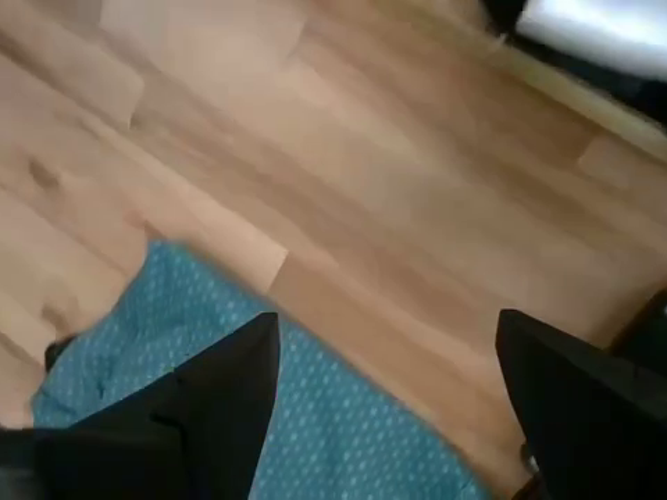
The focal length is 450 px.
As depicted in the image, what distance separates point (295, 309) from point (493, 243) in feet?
0.44

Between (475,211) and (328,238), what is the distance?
0.09m

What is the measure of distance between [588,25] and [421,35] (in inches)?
3.31

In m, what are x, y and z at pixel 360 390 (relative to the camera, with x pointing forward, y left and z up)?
(0.282, -0.017, -0.088)

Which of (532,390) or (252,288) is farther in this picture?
(252,288)

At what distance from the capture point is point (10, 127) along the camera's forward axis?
365 mm

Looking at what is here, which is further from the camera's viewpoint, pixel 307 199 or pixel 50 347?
pixel 50 347

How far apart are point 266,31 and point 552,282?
22.3 cm

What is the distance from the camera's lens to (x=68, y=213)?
0.36 meters

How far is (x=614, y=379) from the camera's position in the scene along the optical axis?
0.221 feet

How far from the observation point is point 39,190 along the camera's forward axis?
367mm

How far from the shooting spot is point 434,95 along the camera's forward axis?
0.808 ft

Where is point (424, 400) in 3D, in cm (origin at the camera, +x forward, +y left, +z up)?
(27.9, -5.7, -9.4)

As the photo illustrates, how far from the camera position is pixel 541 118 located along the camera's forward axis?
0.23m

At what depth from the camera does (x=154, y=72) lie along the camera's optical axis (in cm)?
30.9

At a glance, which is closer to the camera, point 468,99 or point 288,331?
point 468,99

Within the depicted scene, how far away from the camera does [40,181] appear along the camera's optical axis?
36.4 centimetres
